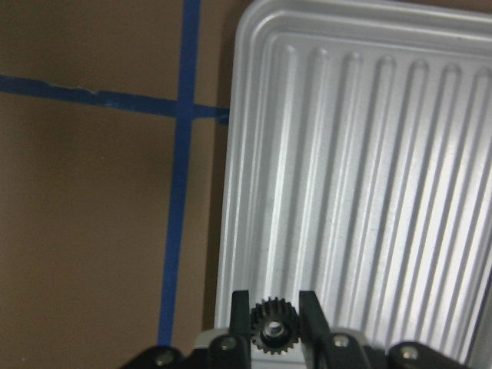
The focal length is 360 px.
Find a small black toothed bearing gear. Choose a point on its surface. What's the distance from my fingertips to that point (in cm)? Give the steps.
Where the fingertips would meet: at (273, 313), depth ≈ 16.0 cm
Small black toothed bearing gear: at (274, 317), depth ≈ 13.8 cm
Forward = object depth − fingertip depth = 13.8 − 16.0 = -2.2 cm
Right of the fingertips ≈ -0.2 cm
Down from the fingertips ≈ -0.6 cm
Distance = √(forward² + right² + down²) = √((-2.2)² + (-0.2)² + (-0.6)²) = 2.3 cm
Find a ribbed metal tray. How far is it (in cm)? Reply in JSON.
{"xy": [357, 203], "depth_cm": 23.7}
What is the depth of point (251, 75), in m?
0.215
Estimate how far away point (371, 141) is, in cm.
22.8
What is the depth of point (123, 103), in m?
0.221
